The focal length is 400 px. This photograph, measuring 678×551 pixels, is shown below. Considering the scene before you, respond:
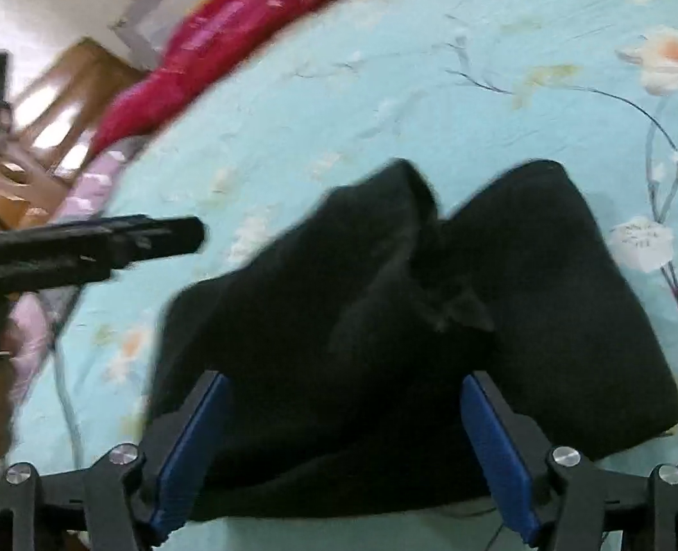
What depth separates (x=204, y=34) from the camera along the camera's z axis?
943 mm

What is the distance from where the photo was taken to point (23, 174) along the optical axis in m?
1.065

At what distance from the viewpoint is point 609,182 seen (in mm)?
169

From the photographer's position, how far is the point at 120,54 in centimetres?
159.5

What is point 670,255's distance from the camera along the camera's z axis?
0.429 feet

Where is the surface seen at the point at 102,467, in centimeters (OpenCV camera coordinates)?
(-4.9, 4.0, 6.5)

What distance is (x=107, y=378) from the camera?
0.420 m

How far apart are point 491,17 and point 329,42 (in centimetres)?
31.3

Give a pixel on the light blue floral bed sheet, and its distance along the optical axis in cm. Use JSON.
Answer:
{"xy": [571, 62], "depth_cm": 23.3}

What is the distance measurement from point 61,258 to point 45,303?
2.639ft

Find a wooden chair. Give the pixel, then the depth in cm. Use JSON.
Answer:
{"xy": [52, 106], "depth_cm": 124.5}

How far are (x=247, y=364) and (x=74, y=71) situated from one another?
6.441 feet

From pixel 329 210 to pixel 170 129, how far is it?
3.267 ft

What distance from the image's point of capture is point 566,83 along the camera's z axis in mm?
226

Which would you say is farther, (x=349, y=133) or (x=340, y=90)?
(x=340, y=90)

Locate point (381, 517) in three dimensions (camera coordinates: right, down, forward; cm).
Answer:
(2.0, 11.6, 16.3)

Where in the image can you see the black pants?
[412, 324]

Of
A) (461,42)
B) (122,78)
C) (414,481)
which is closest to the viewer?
(414,481)

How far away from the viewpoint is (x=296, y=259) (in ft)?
0.575

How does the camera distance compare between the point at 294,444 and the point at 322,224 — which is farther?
the point at 322,224
